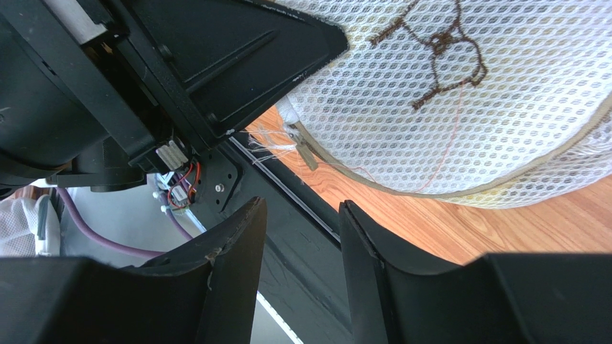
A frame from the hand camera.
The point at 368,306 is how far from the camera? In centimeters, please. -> ~8.2 cm
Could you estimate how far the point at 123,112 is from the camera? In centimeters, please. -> ~9.8 cm
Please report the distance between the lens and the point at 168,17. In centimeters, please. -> ~11.5 cm
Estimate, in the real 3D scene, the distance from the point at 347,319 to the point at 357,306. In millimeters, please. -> ~229 mm
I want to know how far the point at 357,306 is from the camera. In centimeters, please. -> ~10.0 cm
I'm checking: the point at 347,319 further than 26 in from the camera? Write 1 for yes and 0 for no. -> 0
